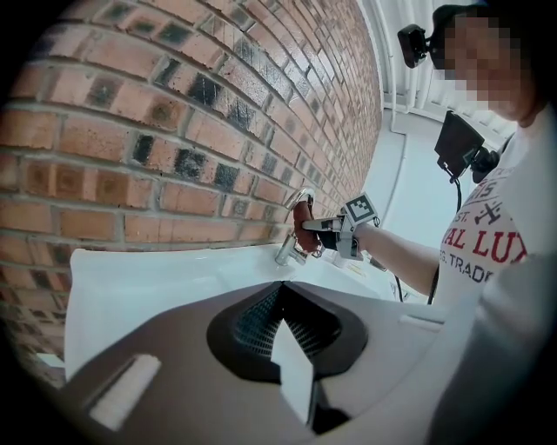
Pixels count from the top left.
Could you tell me how far apart the faucet at (291, 248) and the cloth at (302, 220) really are? I need it in inches.
About 4.0 in.
Is the faucet at (291, 248) set back farther from the camera than the point at (384, 216)?
No.
The point at (254, 108) is it farther from camera than the cloth at (302, 220)?
No.
What depth would a depth sensor at the camera report for the point at (343, 136)? I need it in inches.
About 21.1 in.
